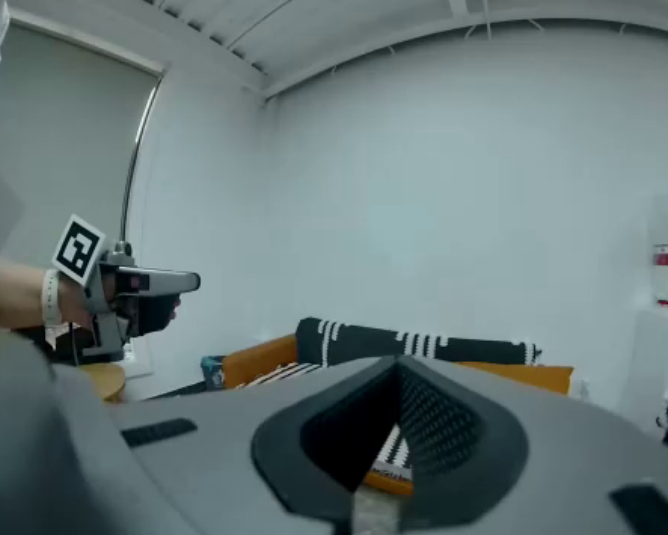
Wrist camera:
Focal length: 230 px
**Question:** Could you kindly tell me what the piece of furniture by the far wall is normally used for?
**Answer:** It is normally used for sitting or lounging on.

**Question:** How far does the camera sit from the surface at x=337, y=250, in feet?
**Answer:** ~5.4 feet.

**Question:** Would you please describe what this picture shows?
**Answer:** The picture shows a white-walled room with an orange sofa draped in a dark and white patterned blanket, seen over a large grey and black device, with a person's hand holding another grey and black device on the left.

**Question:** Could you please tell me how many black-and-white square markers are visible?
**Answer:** There is one black-and-white square marker visible.

